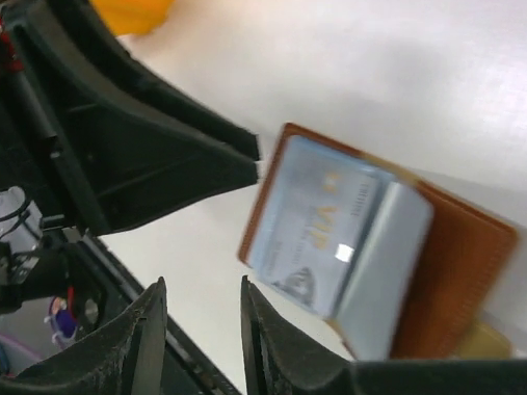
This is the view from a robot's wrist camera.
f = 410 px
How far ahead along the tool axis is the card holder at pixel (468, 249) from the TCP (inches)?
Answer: 1.3 inches forward.
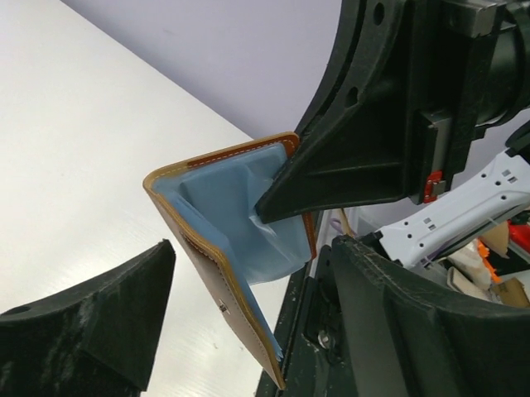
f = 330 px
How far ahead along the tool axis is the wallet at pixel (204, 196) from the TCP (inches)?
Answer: 1.2 inches forward.
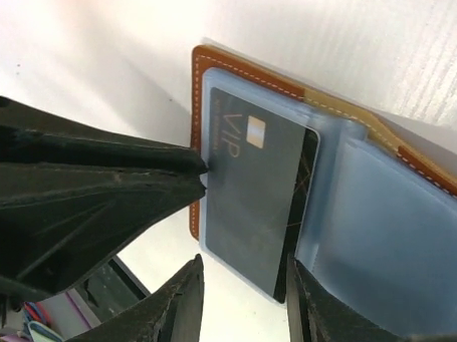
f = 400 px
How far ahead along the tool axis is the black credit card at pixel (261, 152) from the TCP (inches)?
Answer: 1.4 inches forward.
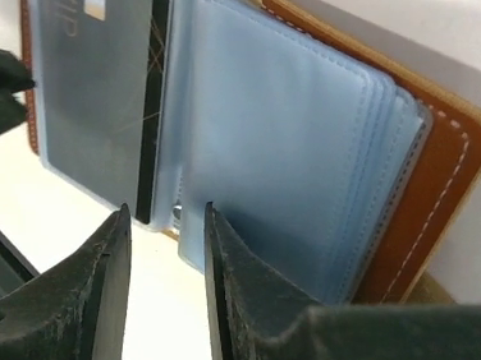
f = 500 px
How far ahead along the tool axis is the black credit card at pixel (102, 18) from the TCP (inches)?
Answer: 1.8 inches forward.
